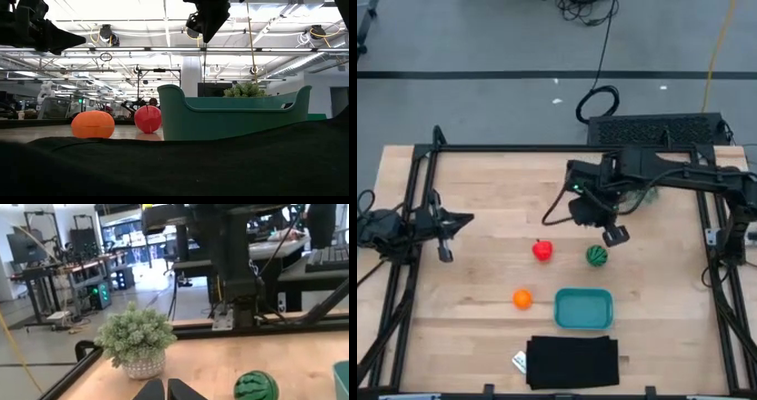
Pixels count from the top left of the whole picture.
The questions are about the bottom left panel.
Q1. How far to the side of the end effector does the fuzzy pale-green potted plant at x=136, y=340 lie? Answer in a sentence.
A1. Taken left-right from the claw, the fuzzy pale-green potted plant at x=136, y=340 is located 1.8 centimeters left.

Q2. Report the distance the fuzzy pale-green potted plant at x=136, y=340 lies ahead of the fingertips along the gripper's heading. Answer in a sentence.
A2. Along where the gripper points, the separation between its tips and the fuzzy pale-green potted plant at x=136, y=340 is 40.7 centimeters.

